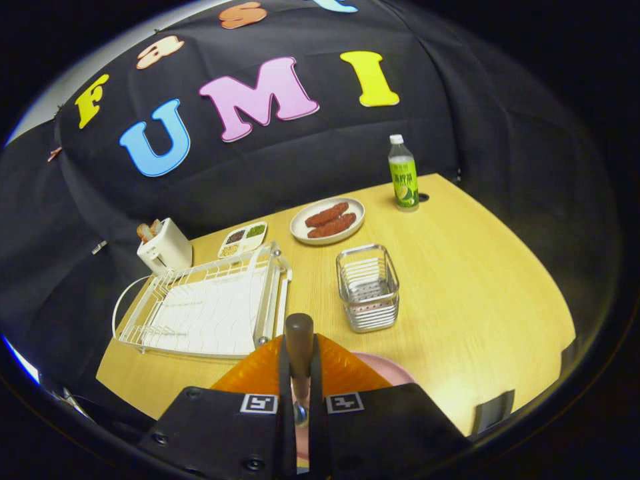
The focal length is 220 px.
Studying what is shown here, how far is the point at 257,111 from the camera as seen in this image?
575 millimetres

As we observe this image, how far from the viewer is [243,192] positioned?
2.430ft

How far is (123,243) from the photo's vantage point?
0.74m

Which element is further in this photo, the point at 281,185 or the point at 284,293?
the point at 281,185

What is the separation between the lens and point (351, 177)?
29.44 inches

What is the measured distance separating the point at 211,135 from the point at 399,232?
68.3cm

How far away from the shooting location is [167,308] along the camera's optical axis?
0.46 m

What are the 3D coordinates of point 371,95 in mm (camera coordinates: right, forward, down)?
(193, 581, -576)

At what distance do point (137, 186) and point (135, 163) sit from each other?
0.388 ft

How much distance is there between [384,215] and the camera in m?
0.54

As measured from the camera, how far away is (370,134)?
2.180ft

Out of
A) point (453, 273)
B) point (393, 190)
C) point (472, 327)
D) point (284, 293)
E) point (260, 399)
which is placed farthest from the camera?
point (393, 190)

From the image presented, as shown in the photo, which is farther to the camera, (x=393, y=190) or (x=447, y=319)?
(x=393, y=190)

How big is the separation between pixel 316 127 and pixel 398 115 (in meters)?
0.31

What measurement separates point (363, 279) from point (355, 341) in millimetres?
113

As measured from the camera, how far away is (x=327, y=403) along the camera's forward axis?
0.06 metres

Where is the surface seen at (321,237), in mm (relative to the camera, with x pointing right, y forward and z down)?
(3, 508, -8)

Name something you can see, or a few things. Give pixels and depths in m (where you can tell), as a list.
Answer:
- small compartment tray (242,240): 0.620 m
- metal wire basket (368,288)
- pink plate (391,367): 0.216 m
- green-labelled bottle (403,175): 0.448 m
- white toaster (164,247): 0.517 m
- white dish rack (203,308): 0.424 m
